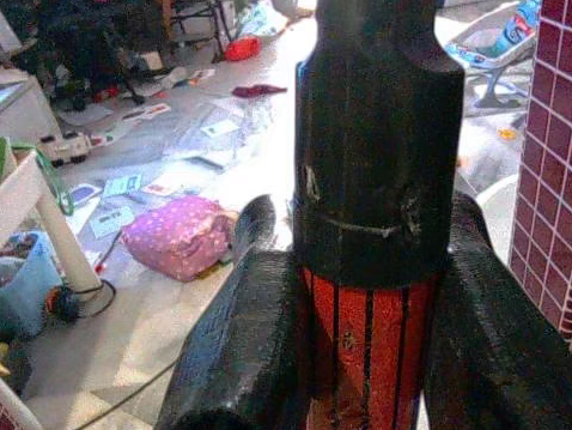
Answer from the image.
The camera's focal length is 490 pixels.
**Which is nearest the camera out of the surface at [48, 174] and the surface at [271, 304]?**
The surface at [271, 304].

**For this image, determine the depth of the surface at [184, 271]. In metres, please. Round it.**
1.18 metres.

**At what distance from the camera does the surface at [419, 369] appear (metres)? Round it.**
0.08 metres.

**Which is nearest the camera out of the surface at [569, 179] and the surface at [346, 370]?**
The surface at [346, 370].

